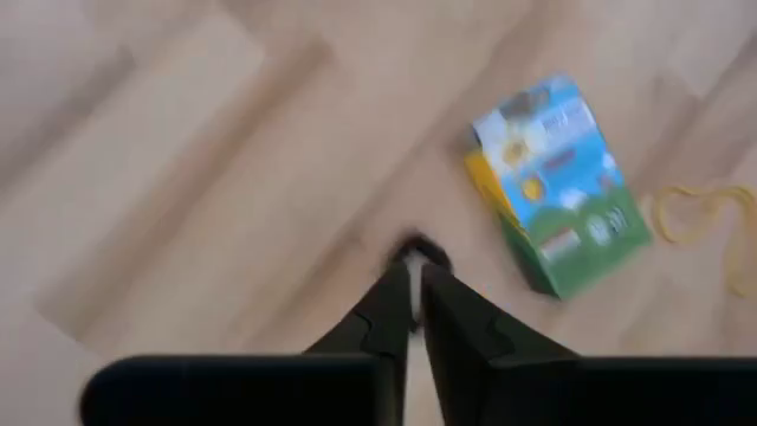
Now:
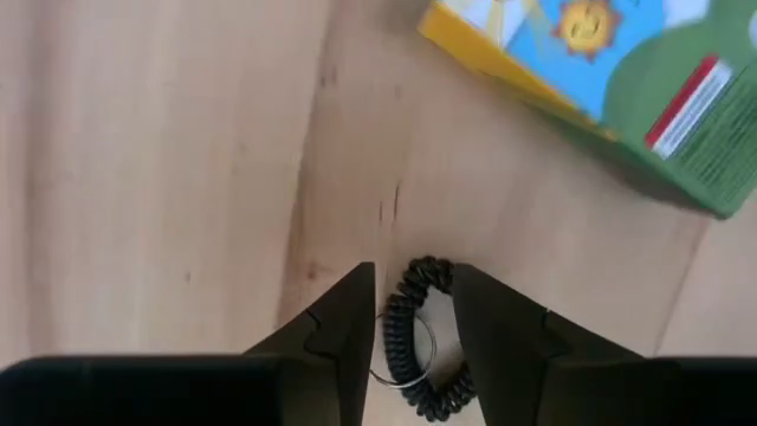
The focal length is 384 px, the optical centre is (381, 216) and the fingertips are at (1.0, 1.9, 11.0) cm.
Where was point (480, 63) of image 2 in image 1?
[485, 182]
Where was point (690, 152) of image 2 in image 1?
[555, 263]
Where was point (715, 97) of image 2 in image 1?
[571, 246]
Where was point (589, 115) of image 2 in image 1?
[521, 223]
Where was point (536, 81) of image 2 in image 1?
[506, 198]
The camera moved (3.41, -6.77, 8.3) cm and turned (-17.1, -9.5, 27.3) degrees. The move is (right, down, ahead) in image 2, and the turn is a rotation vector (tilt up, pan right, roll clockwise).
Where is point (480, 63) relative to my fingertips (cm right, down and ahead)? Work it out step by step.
Same point in image 1: (485, 182)
Lens distortion: small
Corrected for the turn = (485, 182) rotated by (17.1, 9.5, -27.3) degrees = (507, -12)
Shift in y = -12 - 63 = -75 px
Pixels from centre = -12 - 216 = -228 px
Depth = (focal length * move down - pixels from centre * move ahead) / shift = (384 * (-6.77) - (-228) * 8.3) / (-75) = (-2599.68 - (-1892.4)) / (-75) = -707.28 / (-75) = 9.4 cm
Right of the camera = (x - centre x) * depth / focal length = (480 - 381) * 9.4 / 384 = 2.4 cm
Down from the camera = (y - centre y) * depth / focal length = (63 - 216) * 9.4 / 384 = -3.7 cm
From the fingertips = (right, down, depth) - fingertips = (2.4, -3.7, 9.4) - (1.0, 1.9, 11.0) = (1.4, -5.6, -1.6) cm
If I closed now, would that point be between the fingertips? no
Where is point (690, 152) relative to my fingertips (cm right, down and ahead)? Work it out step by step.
Same point in image 1: (555, 263)
Lens distortion: small
Corrected for the turn = (555, 263) rotated by (17.1, 9.5, -27.3) degrees = (620, 36)
Shift in y = 36 - 152 = -116 px
Pixels from centre = 36 - 216 = -180 px
Depth = (focal length * move down - pixels from centre * move ahead) / shift = (384 * (-6.77) - (-180) * 8.3) / (-116) = (-2599.68 - (-1494)) / (-116) = -1105.68 / (-116) = 9.5 cm
Right of the camera = (x - centre x) * depth / focal length = (690 - 381) * 9.5 / 384 = 7.6 cm
Down from the camera = (y - centre y) * depth / focal length = (152 - 216) * 9.5 / 384 = -1.6 cm
From the fingertips = (right, down, depth) - fingertips = (7.6, -1.6, 9.5) - (1.0, 1.9, 11.0) = (6.6, -3.5, -1.5) cm
If I closed now, would that point be between the fingertips? no
